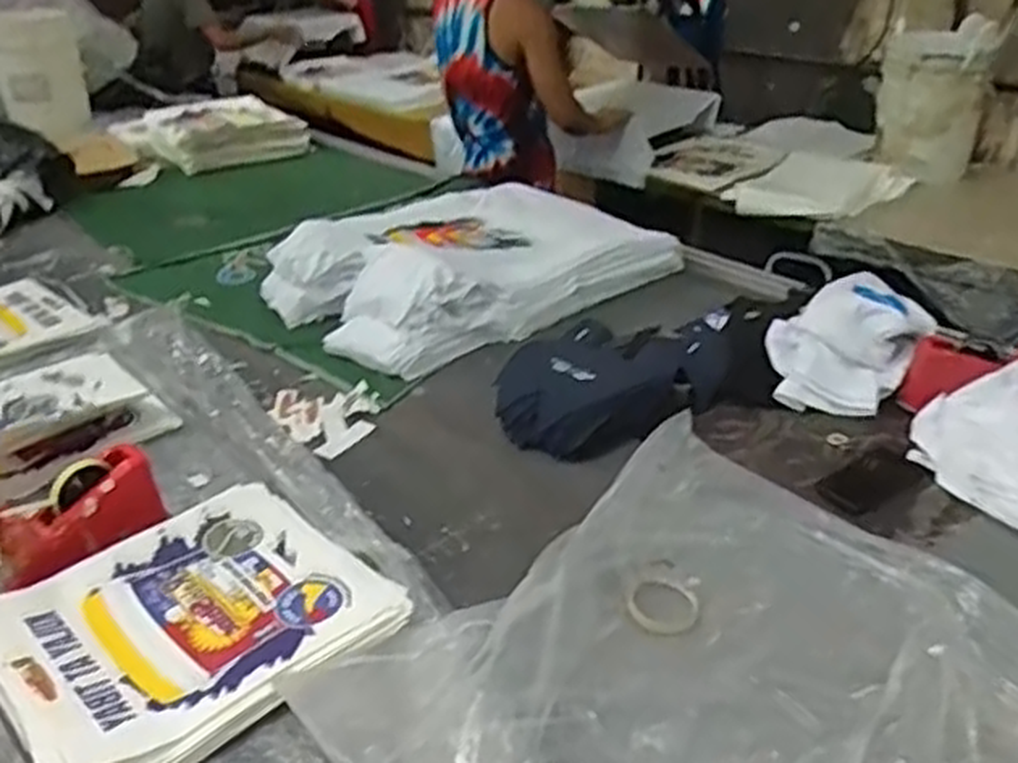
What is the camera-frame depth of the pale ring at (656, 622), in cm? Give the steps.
Edges: (625, 607), (700, 607)
Physical size across the line of sight ≈ 8.7 cm
Size in the image = 700 − 625 = 75 px
Focal length ≈ 900 px
Distance = focal length × physical size ÷ size in the image = 900 × 8.7 ÷ 75 = 104.4 cm
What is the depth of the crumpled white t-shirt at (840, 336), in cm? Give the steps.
Edges: (880, 278), (791, 409)
Physical size across the line of sight ≈ 26.9 cm
Size in the image = √((880 − 791)² + (409 − 278)²) = 158 px
Distance = focal length × physical size ÷ size in the image = 900 × 26.9 ÷ 158 = 153.2 cm
